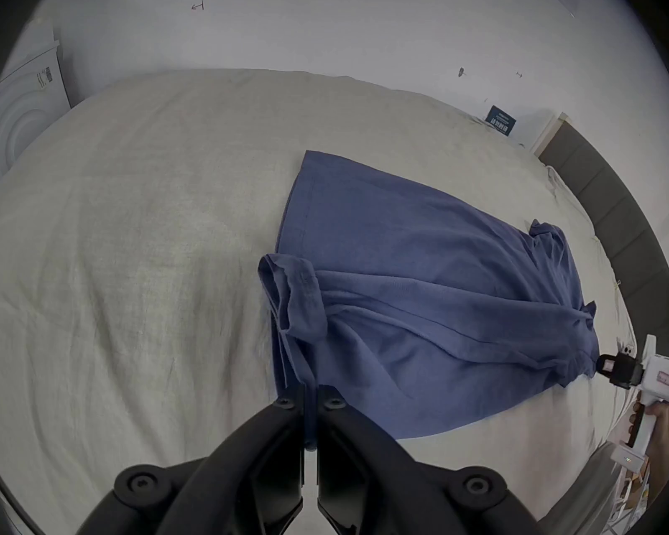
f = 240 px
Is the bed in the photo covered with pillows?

No, there are no pillows covering the bed.

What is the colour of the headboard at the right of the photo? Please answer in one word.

Grey

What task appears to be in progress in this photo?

A piece of fabric appears to be being folded or straightened with grippers.

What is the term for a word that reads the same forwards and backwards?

A palindrome

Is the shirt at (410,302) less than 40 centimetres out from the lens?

yes

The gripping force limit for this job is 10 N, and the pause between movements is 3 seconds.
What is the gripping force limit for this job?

The gripping force limit is 10 N.

